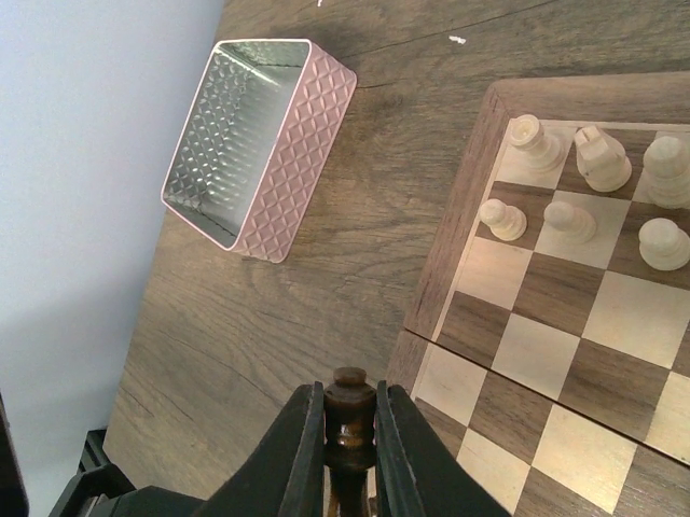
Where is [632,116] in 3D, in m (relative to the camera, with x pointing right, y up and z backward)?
(0.122, 0.060, -0.176)

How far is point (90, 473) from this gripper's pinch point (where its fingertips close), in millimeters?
105

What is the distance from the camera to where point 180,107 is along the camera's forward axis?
599 millimetres

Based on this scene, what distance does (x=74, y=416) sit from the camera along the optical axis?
563mm

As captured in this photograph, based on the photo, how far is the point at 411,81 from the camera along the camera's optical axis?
0.299 meters

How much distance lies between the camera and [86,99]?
518 mm

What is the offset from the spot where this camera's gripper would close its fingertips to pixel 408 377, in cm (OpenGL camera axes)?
(3.3, -2.9, -12.8)

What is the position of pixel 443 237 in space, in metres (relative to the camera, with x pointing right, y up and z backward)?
(0.054, 0.011, -0.226)

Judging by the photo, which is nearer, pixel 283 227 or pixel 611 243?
pixel 611 243

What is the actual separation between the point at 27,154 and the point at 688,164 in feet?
1.975

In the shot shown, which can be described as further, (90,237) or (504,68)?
(90,237)

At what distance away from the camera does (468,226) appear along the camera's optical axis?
0.217 meters

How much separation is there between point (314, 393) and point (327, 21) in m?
0.387

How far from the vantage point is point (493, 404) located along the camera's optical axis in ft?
0.625

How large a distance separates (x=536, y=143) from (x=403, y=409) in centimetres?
14.3

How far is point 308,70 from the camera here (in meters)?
0.306

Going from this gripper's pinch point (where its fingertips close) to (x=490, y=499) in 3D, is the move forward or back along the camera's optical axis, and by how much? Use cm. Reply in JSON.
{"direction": "back", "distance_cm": 4.3}

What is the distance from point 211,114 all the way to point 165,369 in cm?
28.1

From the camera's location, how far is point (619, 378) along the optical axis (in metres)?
0.160

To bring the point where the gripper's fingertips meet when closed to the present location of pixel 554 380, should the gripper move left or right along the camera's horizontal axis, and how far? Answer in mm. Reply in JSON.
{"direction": "right", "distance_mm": 87}

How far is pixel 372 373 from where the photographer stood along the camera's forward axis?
272 mm

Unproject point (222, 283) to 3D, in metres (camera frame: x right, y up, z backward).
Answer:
(-0.119, -0.025, -0.415)

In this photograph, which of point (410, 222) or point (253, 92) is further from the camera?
point (253, 92)

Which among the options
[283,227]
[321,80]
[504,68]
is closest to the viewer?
[504,68]

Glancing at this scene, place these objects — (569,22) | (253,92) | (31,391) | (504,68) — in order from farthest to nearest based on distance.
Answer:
1. (31,391)
2. (253,92)
3. (504,68)
4. (569,22)

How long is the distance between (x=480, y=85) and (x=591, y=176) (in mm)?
122

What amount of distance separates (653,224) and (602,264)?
34 mm
